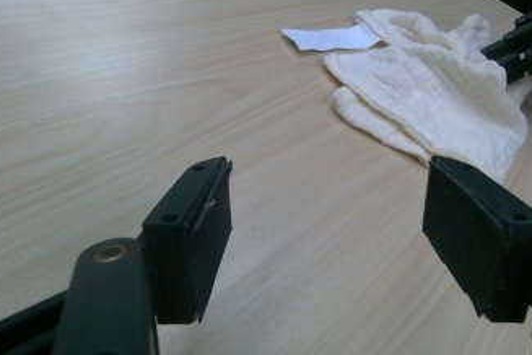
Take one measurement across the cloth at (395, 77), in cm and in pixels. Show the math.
Actual size ≈ 15.6 cm
Opposite edges: (324, 61), (519, 105)
Size in the image = √((519 - 324)² + (105 - 61)²) = 200 px
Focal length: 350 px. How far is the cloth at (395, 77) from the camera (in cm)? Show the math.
Distance from the camera = focal length × actual size / size in the image = 350 × 15.6 / 200 = 27.3 cm
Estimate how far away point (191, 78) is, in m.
0.22
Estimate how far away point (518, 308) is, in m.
0.07
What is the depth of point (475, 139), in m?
0.26
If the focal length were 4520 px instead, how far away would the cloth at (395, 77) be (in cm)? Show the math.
Distance from the camera = focal length × actual size / size in the image = 4520 × 15.6 / 200 = 352.6 cm
